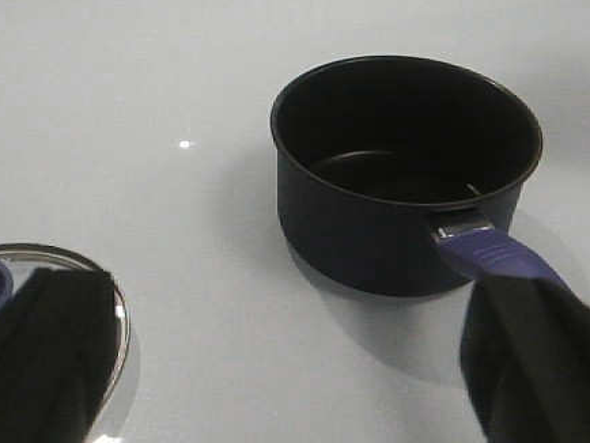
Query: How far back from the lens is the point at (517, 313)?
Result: 3.9 in
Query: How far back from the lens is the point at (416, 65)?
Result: 18.2 in
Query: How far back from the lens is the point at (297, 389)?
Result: 14.8 in
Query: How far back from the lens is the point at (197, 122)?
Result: 22.2 in
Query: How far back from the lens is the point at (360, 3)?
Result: 29.3 in
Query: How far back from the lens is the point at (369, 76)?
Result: 18.7 in
